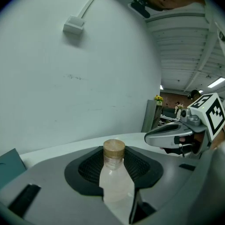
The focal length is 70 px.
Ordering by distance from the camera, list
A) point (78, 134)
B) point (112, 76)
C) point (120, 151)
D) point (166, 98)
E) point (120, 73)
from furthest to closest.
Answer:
point (166, 98), point (120, 73), point (112, 76), point (78, 134), point (120, 151)

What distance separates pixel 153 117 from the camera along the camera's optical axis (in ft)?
2.937

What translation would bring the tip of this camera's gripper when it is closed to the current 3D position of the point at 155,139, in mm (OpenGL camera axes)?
(87, -4, -15)

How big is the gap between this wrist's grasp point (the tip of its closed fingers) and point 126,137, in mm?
342

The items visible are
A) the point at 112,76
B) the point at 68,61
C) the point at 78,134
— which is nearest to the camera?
the point at 68,61

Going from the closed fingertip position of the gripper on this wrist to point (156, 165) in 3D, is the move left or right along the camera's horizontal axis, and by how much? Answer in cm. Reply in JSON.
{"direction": "right", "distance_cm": 3.1}

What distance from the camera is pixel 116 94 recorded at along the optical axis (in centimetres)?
44.9

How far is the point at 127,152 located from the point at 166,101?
21.944 ft

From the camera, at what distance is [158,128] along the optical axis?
14.5cm

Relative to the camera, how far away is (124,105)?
1.758 ft

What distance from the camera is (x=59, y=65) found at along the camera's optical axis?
0.192 m

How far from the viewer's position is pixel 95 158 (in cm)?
7.1

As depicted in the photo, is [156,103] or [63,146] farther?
[156,103]

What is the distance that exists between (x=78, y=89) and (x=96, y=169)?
307 mm

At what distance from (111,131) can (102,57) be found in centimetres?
50.0

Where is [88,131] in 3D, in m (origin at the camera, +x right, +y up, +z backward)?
(-0.138, -0.111, -0.355)

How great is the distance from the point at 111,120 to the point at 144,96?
598mm

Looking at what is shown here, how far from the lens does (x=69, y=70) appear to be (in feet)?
0.743

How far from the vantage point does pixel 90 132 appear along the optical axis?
366mm

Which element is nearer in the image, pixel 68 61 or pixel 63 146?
pixel 68 61

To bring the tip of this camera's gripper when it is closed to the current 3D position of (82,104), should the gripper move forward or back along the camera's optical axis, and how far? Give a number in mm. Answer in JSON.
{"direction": "forward", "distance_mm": 194}

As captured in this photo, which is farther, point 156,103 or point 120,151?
point 156,103

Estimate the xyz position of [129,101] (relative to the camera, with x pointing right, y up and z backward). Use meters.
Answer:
(0.157, 0.097, -0.584)

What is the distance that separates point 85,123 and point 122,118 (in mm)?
324

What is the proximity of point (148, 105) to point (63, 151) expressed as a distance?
108.0cm

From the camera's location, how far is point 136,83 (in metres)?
0.604

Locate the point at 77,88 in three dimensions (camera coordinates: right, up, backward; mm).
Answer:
(-159, 108, -273)
